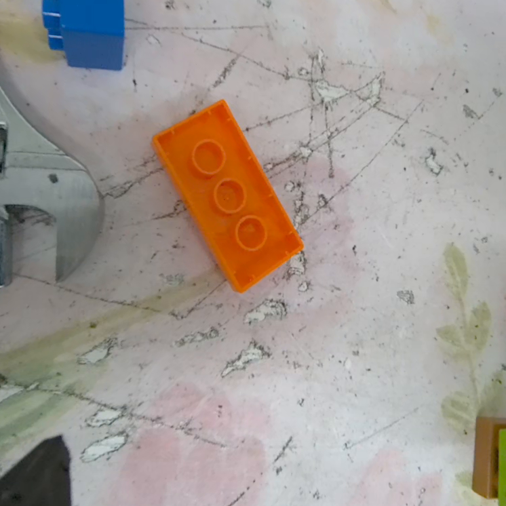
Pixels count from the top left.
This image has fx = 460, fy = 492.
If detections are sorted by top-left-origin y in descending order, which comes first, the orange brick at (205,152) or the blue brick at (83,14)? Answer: the orange brick
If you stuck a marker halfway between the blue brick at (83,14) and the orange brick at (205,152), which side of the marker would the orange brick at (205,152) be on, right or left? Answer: right
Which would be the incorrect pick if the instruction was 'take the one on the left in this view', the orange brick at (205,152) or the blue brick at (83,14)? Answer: the orange brick
